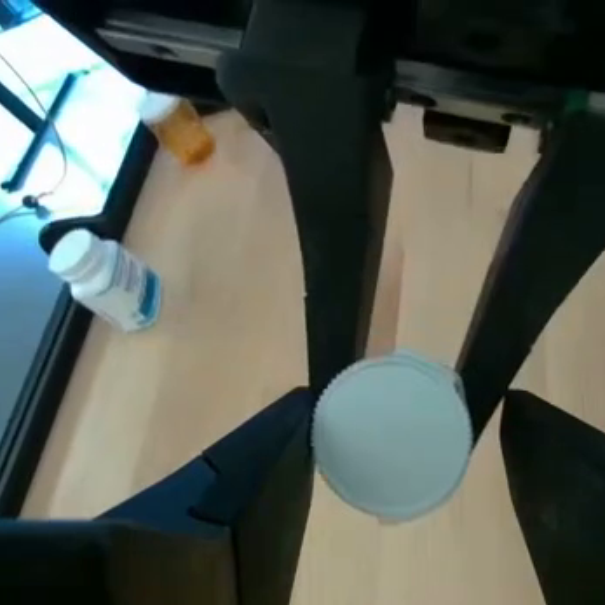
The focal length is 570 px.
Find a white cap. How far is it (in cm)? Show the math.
Location: (391, 436)
Edge pixels: (376, 358), (408, 520)
Size in the image = sqrt((408 - 376)^2 + (520 - 358)^2) = 165 px
Real size ≈ 2.8 cm
Distance = focal length * real size / size in the image = 570 * 2.8 / 165 = 9.7 cm
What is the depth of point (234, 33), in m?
0.12
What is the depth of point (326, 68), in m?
0.10
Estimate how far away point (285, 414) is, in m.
0.09
